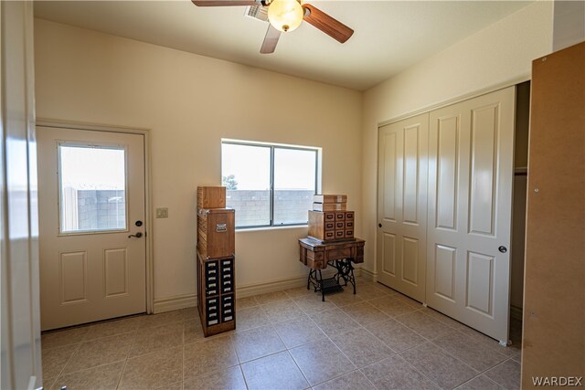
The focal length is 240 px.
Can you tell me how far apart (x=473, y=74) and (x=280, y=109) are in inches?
85.3

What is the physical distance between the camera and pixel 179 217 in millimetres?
2785

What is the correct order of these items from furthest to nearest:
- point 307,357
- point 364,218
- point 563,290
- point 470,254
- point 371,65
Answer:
point 364,218, point 371,65, point 470,254, point 307,357, point 563,290

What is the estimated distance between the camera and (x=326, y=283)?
3.39 metres

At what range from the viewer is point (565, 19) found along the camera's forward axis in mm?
1517

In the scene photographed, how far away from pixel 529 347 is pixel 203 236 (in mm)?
2677

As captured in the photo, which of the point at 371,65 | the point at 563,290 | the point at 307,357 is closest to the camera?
the point at 563,290

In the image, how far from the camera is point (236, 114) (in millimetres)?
3012

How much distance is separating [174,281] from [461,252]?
3.22 meters

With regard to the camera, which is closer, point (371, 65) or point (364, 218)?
point (371, 65)

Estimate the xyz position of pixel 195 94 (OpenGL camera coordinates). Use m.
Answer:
(-1.15, 1.19, -2.81)

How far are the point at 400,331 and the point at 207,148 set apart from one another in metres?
2.91

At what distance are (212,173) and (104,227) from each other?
1242mm

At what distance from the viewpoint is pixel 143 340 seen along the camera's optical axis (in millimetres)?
2205

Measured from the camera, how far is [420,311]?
9.07 feet

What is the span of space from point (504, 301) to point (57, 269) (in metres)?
4.27

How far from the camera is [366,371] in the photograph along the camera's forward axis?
1.86 metres

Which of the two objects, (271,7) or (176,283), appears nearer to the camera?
(271,7)

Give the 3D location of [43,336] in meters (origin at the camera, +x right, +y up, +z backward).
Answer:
(-2.34, -1.33, -2.23)

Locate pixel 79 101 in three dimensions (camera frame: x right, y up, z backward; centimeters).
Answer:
(-211, 93, -236)

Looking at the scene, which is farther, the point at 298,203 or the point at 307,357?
the point at 298,203

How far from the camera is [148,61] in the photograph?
8.53 ft

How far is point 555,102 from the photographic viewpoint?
142 cm
